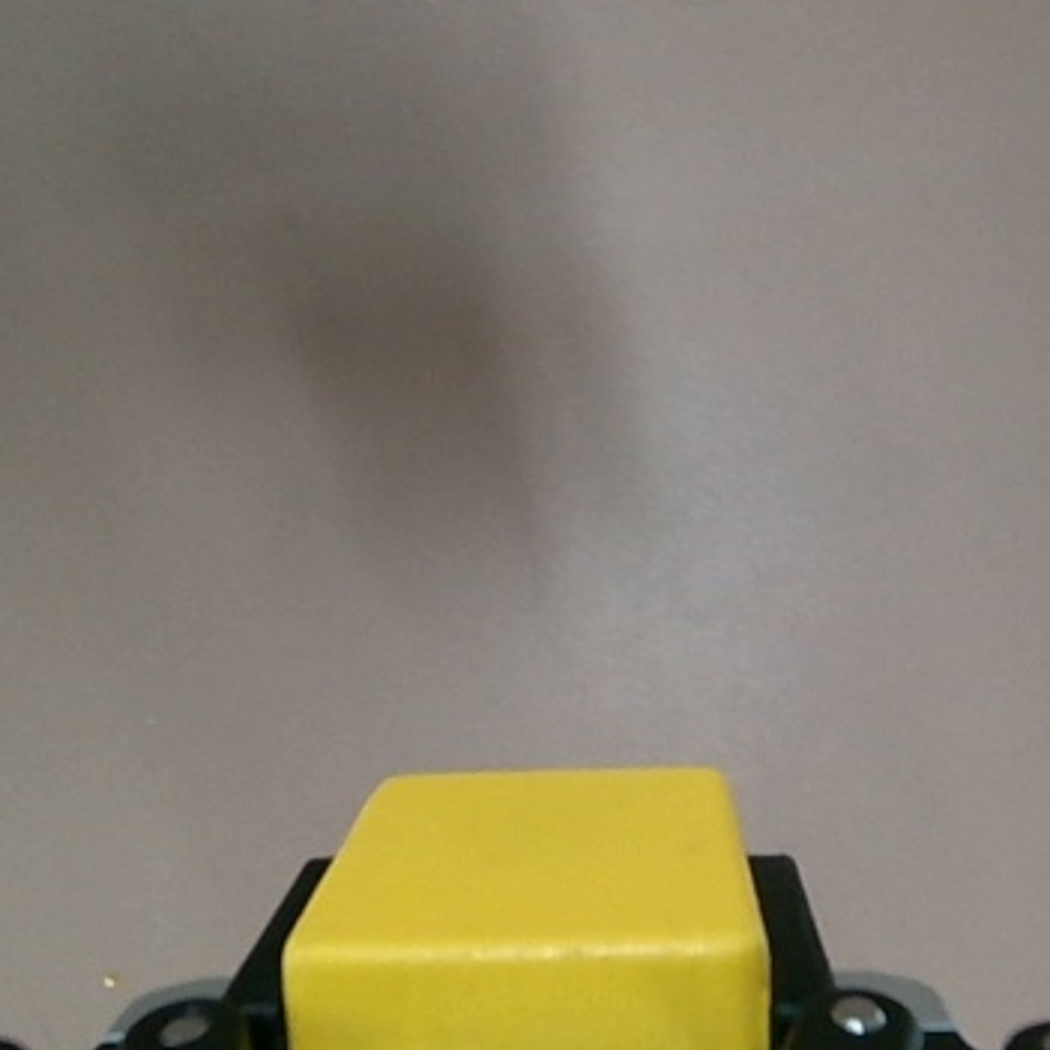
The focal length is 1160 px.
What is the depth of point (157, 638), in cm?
36.8
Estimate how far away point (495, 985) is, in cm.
11.7
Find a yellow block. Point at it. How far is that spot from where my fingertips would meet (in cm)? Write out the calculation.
Where the fingertips would meet: at (550, 910), depth ≈ 16.4 cm
Yellow block: at (530, 979), depth ≈ 11.7 cm
Forward = object depth - fingertip depth = 11.7 - 16.4 = -4.7 cm
Right of the fingertips ≈ 0.1 cm
Down from the fingertips ≈ -1.0 cm
Straight-line distance = sqrt(forward^2 + right^2 + down^2) = sqrt((-4.7)^2 + 0.1^2 + (-1.0)^2) = 4.8 cm
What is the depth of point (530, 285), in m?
0.364
